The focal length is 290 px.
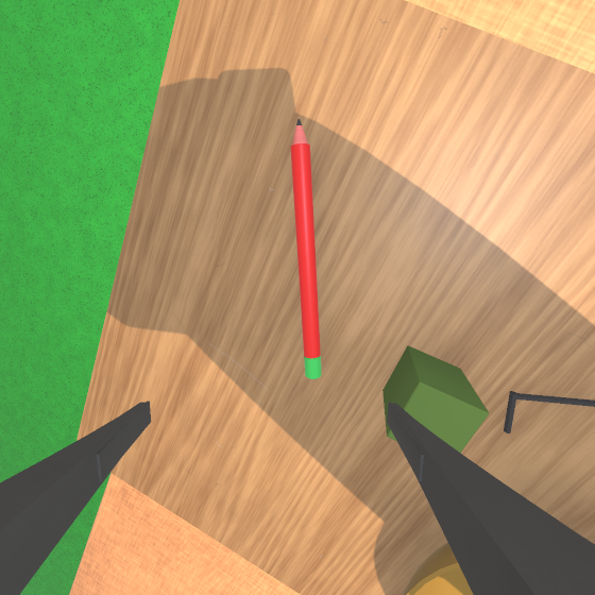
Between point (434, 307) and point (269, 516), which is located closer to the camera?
point (434, 307)

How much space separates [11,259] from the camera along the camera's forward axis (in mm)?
1366

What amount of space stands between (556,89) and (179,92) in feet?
0.631

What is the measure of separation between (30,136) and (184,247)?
1557mm

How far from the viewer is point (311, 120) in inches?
6.09

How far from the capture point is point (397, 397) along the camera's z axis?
0.150 metres

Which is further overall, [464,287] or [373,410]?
[373,410]

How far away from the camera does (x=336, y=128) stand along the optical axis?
15.3 cm

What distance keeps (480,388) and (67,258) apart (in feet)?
5.299

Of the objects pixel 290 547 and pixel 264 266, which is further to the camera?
pixel 290 547

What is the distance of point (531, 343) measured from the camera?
156mm

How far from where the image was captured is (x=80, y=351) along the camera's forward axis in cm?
140.5

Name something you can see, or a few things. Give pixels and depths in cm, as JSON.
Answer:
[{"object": "pen", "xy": [306, 251], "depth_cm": 16.2}, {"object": "block", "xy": [435, 397], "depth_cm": 13.1}, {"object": "hex key", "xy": [538, 398], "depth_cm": 15.9}]

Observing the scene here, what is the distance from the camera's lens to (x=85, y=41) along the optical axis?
1.027 metres

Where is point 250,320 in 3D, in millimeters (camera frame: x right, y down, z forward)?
(-32, 15, 193)

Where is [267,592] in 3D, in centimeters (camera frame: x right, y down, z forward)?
(-2.7, 26.4, 25.6)

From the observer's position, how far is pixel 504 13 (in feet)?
0.416

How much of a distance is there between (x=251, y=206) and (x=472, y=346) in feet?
0.504
